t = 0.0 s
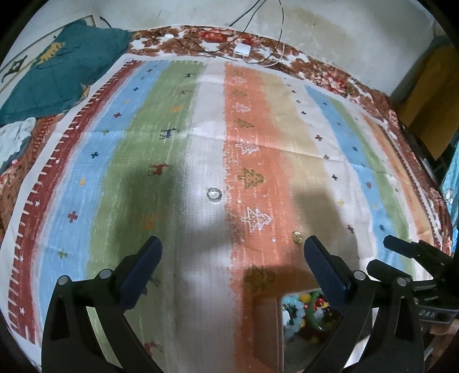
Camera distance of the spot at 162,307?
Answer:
0.152 m
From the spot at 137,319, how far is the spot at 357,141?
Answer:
0.668 m
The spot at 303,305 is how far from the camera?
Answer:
0.179 m
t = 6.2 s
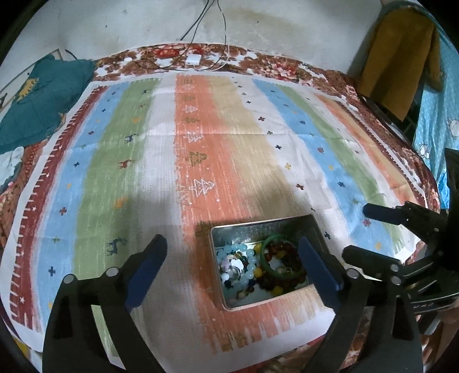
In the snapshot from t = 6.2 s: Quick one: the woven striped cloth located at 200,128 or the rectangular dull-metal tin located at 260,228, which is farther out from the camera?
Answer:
the woven striped cloth
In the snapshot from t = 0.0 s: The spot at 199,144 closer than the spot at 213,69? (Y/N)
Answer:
Y
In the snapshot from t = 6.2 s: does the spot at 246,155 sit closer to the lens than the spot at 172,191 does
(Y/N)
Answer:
N
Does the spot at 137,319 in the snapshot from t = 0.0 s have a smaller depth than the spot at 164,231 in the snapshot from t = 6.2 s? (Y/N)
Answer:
Y
